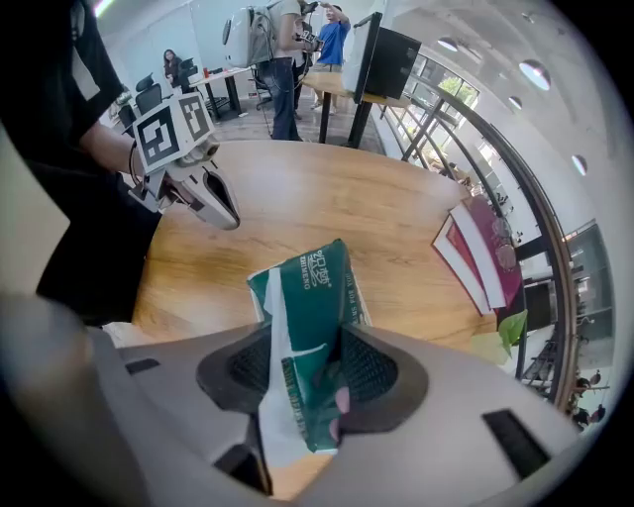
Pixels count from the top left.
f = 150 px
point 246,228 camera range - 11.6 inches.
Distance (point 427,196, point 288,198) - 15.7 inches.
distance camera to point 419,316 - 10.1 inches.
camera proximity point 327,164 vs point 395,278 - Point 395,278.
distance point 441,285 to point 327,164 - 16.5 inches.
dist point 395,278 to point 246,228 - 12.9 inches.
